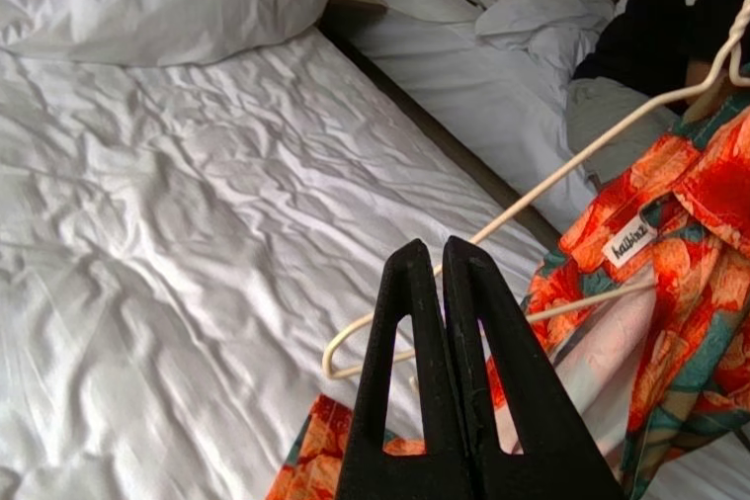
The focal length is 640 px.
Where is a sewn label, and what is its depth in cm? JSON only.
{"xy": [636, 235], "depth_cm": 34.0}
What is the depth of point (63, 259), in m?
0.592
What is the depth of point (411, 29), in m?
1.846
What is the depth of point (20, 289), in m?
0.546
